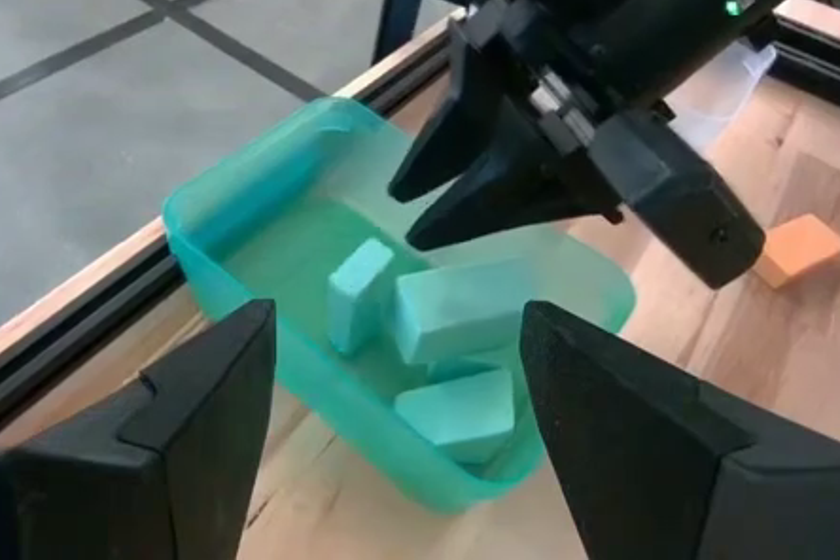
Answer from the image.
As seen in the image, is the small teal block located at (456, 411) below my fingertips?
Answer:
Yes
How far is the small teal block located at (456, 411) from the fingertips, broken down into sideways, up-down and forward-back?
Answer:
Right by 33 mm, down by 109 mm, forward by 123 mm
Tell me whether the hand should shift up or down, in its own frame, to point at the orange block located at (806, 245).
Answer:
Down
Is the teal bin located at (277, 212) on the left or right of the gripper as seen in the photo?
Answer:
Left
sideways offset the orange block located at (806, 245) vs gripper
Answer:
Right by 262 mm
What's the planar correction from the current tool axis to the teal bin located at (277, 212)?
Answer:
Left by 54 mm, down by 56 mm
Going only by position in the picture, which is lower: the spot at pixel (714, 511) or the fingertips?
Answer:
The spot at pixel (714, 511)
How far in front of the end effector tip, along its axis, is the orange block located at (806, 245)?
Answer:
244 mm
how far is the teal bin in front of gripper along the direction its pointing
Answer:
230 mm
